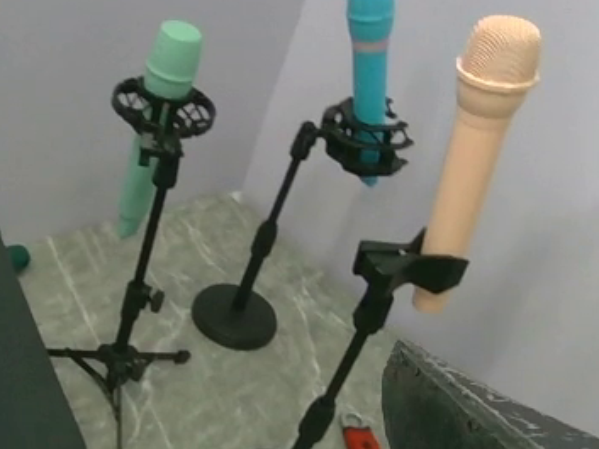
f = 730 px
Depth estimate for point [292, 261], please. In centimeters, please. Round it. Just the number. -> 107
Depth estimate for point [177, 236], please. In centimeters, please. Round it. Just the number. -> 103
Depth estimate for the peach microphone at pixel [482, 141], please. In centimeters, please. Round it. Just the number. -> 50
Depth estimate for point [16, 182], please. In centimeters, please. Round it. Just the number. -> 84
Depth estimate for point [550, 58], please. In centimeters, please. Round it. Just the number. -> 86
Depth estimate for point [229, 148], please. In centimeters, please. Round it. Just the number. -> 112
